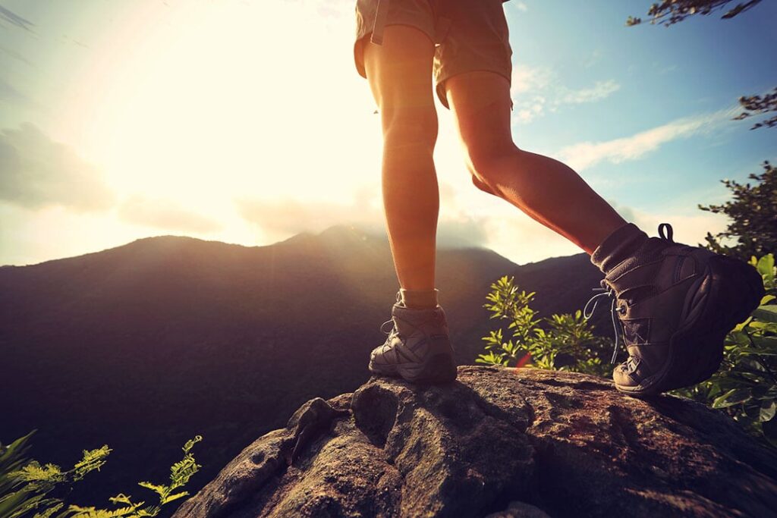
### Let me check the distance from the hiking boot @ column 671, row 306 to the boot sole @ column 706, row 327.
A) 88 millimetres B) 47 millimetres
B)

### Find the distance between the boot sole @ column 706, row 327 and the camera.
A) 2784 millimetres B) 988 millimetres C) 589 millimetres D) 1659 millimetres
C)

